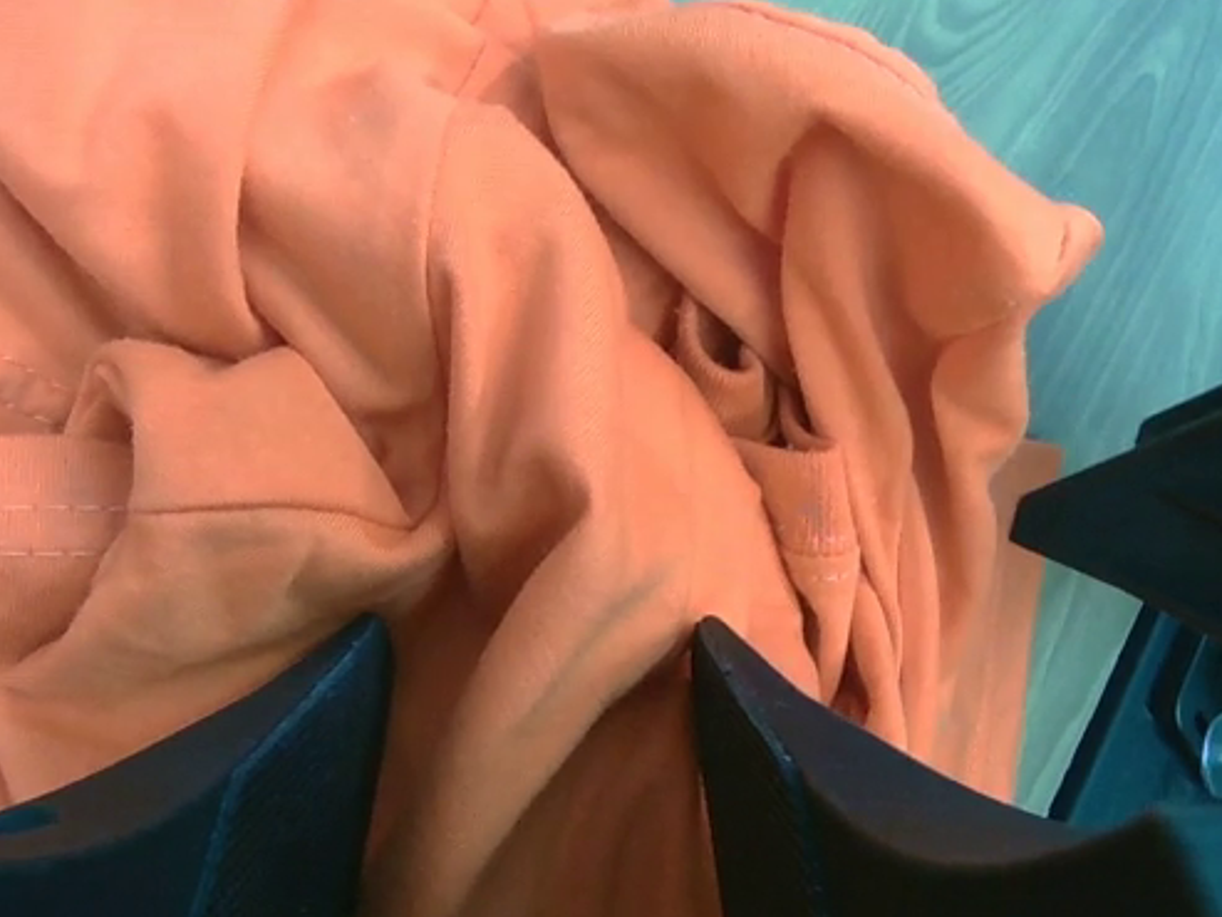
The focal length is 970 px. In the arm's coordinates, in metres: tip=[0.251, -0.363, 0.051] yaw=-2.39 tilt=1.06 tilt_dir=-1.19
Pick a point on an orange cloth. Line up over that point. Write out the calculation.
Orange cloth: at (276, 273)
Going straight down, the gripper lands at: (535, 637)
Offset right in the picture ≈ -0.040 m
Offset up in the picture ≈ 0.050 m
Picture right, in the arm's axes = (cos(yaw), sin(yaw)) = (cos(-2.39), sin(-2.39)) = (-0.731, -0.683)
Picture up, in the arm's axes = (-sin(yaw), cos(yaw)) = (0.683, -0.731)
Move = offset right × picture right + offset up × picture up = -0.040 × (-0.731, -0.683) + 0.050 × (0.683, -0.731) = (0.063, -0.009) m
Target = tip + move = (0.251, -0.363) + (0.063, -0.009) = (0.314, -0.372) m
Length of the move = √(0.063² + (-0.009)²) = 0.064 m
Lined up before the move (within 0.02 m)? 0.064 ≥ 0.02, so no
